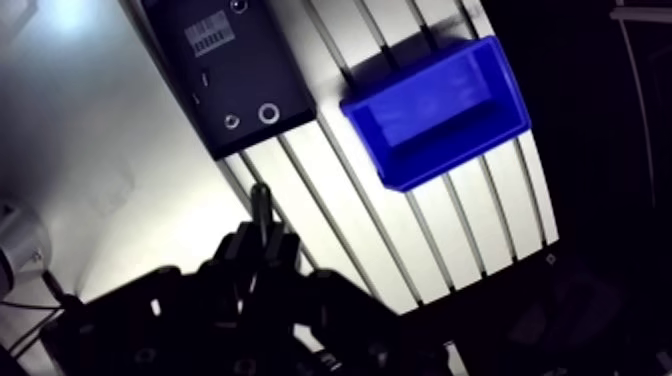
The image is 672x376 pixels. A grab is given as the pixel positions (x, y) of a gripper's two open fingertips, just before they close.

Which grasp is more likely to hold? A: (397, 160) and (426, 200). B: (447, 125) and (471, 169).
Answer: B

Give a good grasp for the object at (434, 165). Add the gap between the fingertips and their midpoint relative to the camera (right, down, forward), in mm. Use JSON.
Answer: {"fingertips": [[386, 61], [415, 92]], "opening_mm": 43, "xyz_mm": [68, -119, 359]}

